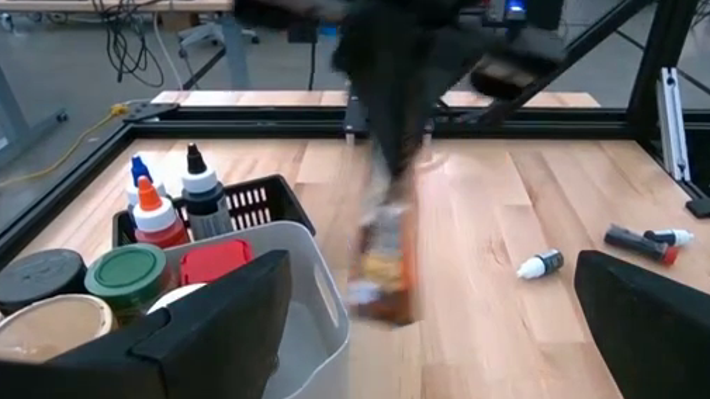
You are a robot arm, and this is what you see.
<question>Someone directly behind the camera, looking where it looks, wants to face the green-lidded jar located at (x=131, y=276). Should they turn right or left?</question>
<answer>Left</answer>
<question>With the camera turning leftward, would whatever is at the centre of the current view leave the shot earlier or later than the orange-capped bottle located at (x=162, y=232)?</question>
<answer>Earlier</answer>
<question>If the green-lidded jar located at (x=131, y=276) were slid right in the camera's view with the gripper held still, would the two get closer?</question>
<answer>Yes</answer>
